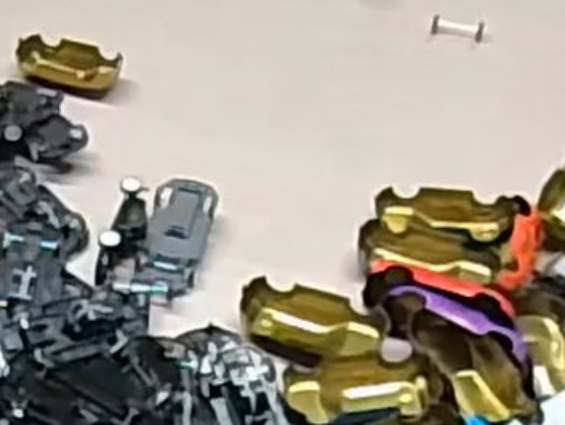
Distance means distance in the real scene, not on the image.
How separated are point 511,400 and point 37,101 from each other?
28.9 cm

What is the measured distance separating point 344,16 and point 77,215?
0.840 ft

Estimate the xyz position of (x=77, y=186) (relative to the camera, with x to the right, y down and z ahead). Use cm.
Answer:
(-10.6, -1.3, 55.8)

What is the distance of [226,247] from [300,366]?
0.090 meters

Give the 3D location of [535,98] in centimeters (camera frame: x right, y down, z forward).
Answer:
(14.1, -6.6, 65.7)

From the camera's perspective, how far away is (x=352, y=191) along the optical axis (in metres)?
0.592

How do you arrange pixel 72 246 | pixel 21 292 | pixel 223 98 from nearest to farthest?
pixel 21 292 < pixel 72 246 < pixel 223 98

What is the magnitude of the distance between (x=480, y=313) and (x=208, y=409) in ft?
0.424

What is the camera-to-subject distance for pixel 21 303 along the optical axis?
0.462 m

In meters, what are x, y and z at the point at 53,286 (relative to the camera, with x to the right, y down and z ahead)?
(-0.102, 0.033, 0.481)

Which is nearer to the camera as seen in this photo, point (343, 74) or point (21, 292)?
point (21, 292)

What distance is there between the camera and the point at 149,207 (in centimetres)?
54.1

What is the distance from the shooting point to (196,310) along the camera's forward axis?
20.26 inches

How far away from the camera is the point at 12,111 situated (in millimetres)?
578

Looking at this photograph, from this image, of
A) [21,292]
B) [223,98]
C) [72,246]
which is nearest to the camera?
[21,292]

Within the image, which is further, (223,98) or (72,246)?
(223,98)

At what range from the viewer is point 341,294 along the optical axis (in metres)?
0.524

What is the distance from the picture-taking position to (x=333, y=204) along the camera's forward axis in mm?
582

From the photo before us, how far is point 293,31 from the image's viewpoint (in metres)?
0.699

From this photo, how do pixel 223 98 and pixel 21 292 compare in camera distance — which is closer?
pixel 21 292

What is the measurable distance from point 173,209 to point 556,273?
178 mm

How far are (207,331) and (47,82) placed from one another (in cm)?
21.0

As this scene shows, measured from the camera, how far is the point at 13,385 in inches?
16.76
